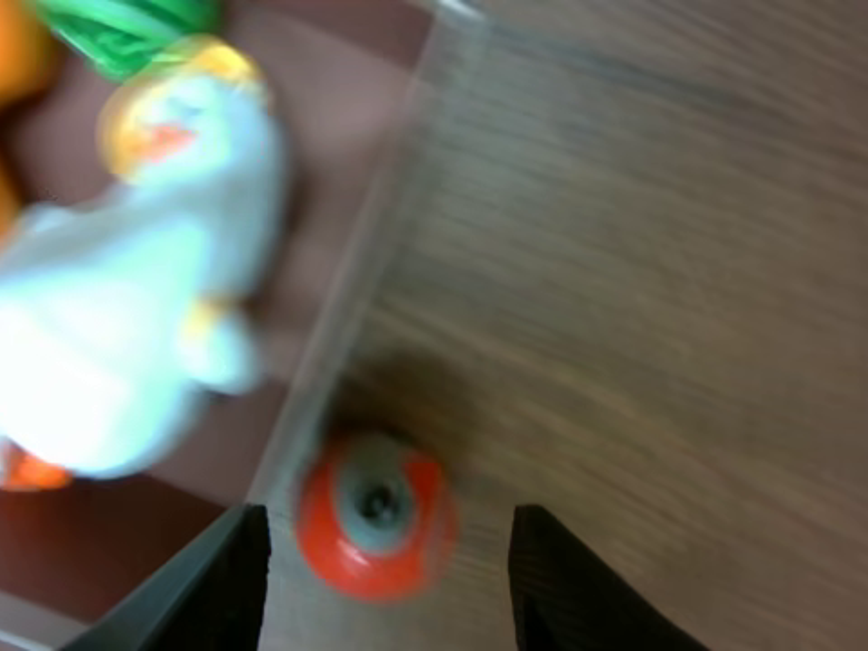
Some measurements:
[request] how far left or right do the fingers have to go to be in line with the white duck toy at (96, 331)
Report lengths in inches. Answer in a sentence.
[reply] I'd say 3.0 inches left.
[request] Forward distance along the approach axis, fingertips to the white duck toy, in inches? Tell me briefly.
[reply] Looks like 2.7 inches.
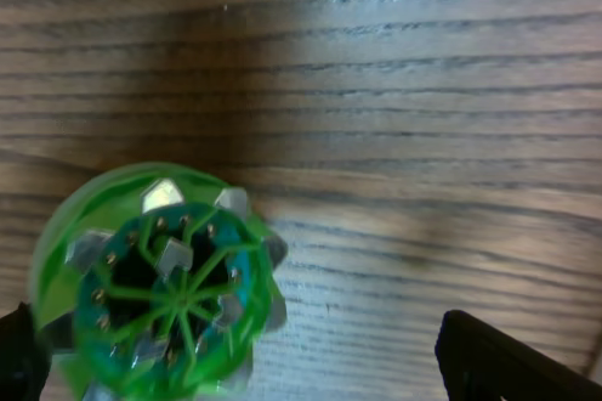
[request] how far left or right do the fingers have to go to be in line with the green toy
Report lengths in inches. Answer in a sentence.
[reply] I'd say 0.7 inches left.
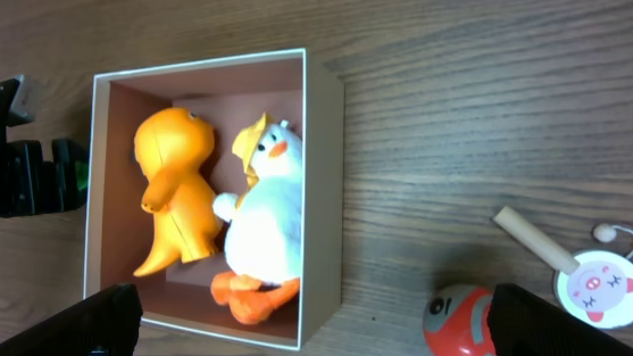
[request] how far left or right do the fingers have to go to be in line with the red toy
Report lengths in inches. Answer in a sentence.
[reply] I'd say 3.6 inches right.
